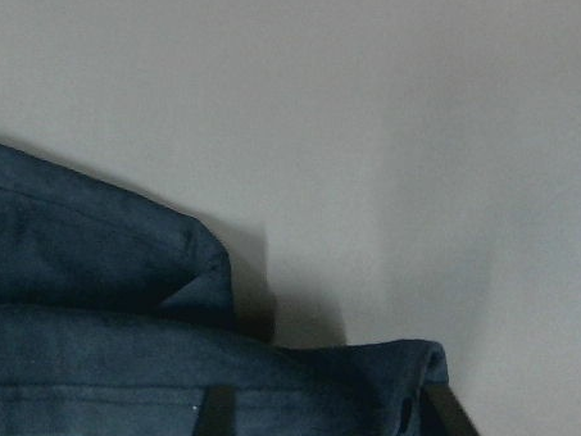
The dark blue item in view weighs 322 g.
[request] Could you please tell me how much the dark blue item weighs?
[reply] 322 g
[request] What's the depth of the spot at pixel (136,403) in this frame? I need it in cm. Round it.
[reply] About 20 cm
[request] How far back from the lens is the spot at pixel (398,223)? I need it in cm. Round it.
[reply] About 23 cm
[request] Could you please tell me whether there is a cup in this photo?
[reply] No, there is no cup in view.
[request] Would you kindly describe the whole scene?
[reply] Dark blue, stitched cloth lies folded across the left and bottom of the view, on a plain pale grey surface. Soft shadows fall beside the folds, and dark, blurry gripper tips appear at the bottom edge. The rest of the surface looks empty.
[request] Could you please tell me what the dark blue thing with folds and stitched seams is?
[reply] It is a piece of fabric, most likely a garment, though the exact kind isn't clear.
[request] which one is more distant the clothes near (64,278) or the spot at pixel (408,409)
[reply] The clothes near (64,278)
